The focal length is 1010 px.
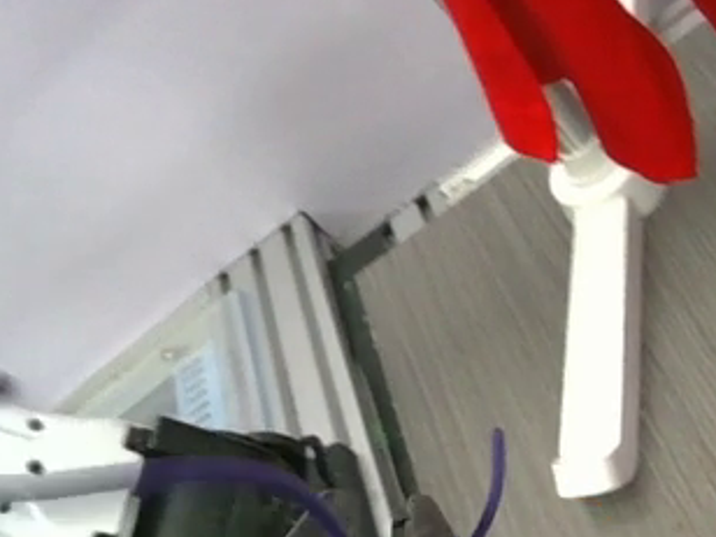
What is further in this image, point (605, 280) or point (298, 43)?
point (298, 43)

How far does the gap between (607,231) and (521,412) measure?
0.324 feet

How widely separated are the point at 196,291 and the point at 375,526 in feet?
0.960

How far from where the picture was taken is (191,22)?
2.036 ft

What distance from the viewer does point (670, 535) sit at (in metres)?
0.405

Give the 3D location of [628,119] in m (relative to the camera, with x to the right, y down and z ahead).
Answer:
(0.098, -0.053, 0.368)

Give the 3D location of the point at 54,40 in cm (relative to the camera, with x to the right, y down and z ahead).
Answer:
(-17.6, -13.1, 61.2)

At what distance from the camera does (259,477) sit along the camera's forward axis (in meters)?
0.403

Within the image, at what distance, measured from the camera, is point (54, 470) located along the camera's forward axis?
1.244ft

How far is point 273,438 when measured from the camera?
1.447 ft

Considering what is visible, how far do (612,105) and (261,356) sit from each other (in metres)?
0.345

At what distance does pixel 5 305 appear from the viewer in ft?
2.369

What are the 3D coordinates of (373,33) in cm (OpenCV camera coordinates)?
(1.0, -14.4, 64.6)

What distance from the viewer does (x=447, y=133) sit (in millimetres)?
700

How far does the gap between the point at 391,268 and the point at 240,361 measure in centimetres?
12.1

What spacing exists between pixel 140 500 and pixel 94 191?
338 mm

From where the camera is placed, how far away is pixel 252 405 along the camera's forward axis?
0.628 m

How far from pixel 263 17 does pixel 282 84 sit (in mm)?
46

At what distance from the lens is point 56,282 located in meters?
0.717
